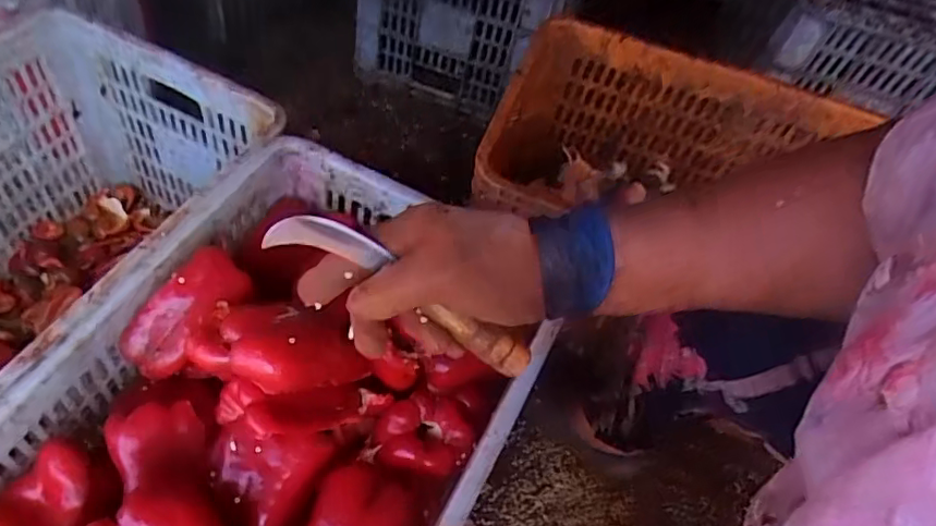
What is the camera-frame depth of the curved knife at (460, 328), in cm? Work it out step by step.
Edge pixels: (270, 225), (530, 361)
Actual size across the line of sight ~ 17.9 cm
Apparent size = sqrt((530 - 270)**2 + (361 - 225)**2) = 293 px
Focal length ~ 620 px
Distance from the camera = focal length * actual size / apparent size = 620 * 17.9 / 293 = 37.9 cm
